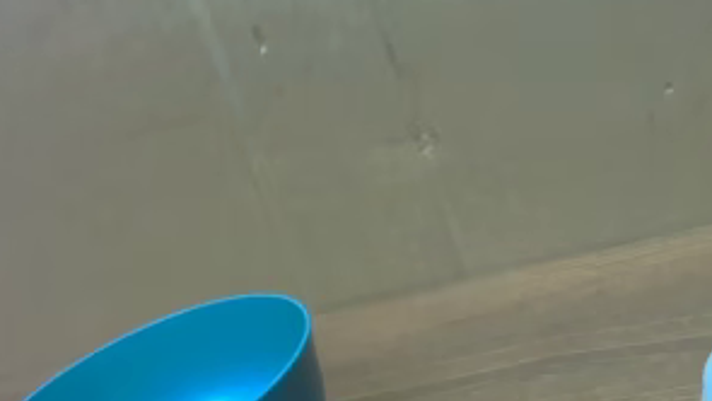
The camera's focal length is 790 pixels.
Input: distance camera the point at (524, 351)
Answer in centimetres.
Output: about 50.1 centimetres
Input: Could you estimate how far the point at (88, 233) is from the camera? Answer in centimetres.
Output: about 74.5 centimetres
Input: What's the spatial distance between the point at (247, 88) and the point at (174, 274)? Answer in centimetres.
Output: about 18.8 centimetres
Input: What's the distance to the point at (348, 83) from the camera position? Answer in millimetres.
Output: about 627 millimetres
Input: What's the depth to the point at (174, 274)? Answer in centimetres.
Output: about 73.3 centimetres
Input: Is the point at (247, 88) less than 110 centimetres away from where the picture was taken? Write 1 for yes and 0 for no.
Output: 1
